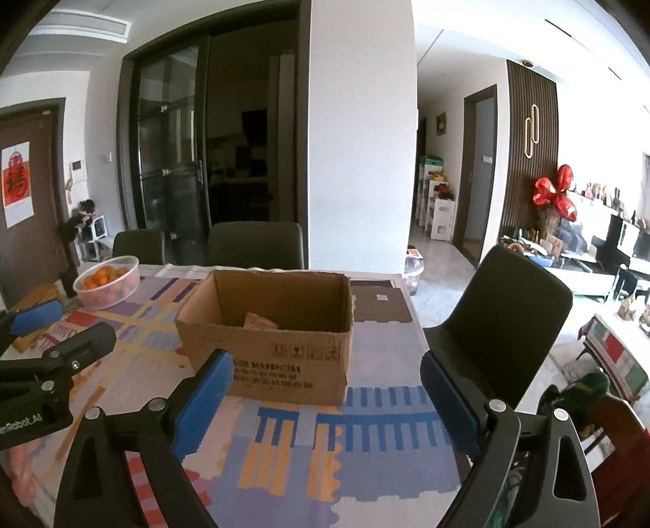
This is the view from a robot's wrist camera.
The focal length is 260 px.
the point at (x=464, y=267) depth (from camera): 261.6 cm
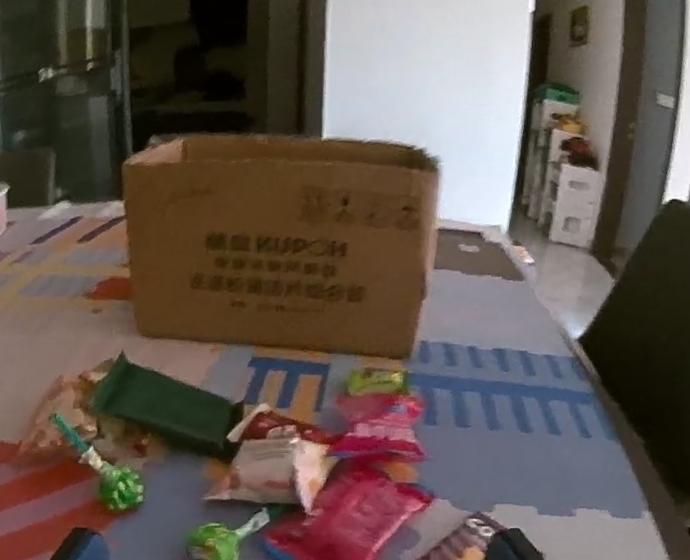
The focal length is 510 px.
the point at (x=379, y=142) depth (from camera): 46.4 cm
